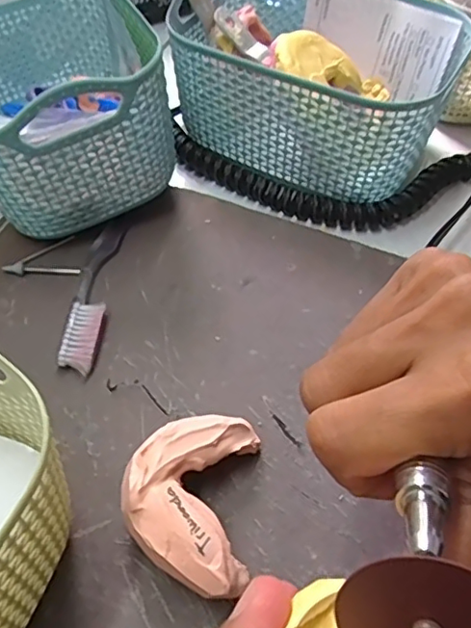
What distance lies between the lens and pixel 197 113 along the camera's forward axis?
358 millimetres

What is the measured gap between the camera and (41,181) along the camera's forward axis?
0.280 m

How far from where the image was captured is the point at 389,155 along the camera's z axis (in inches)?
12.34

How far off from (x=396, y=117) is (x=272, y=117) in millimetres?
70

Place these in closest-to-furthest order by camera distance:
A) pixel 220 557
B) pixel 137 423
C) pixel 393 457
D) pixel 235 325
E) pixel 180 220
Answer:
pixel 393 457 < pixel 220 557 < pixel 137 423 < pixel 235 325 < pixel 180 220

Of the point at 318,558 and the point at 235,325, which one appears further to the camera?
the point at 235,325

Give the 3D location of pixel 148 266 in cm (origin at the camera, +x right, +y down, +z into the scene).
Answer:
(-4.9, -2.7, 32.2)

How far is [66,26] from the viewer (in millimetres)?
379

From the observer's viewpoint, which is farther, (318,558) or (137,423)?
(137,423)

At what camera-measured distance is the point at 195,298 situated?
31.0 centimetres

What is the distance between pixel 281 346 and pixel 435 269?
0.128 metres

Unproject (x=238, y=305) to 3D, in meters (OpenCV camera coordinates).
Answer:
(0.001, -0.005, 0.309)

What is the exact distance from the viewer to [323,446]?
158 millimetres

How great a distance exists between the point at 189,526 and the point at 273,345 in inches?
4.22

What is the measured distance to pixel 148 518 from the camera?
21.4 cm

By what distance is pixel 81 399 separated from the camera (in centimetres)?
27.3

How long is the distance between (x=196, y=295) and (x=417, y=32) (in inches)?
8.37

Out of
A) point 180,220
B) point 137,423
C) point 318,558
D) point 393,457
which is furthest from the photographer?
point 180,220

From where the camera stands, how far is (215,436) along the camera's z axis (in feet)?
0.783

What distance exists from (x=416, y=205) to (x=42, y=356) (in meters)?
0.233

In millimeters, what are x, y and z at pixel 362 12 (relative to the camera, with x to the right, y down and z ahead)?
(82, -194, 365)

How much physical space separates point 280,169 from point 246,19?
100 mm

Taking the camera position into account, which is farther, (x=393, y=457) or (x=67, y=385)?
(x=67, y=385)
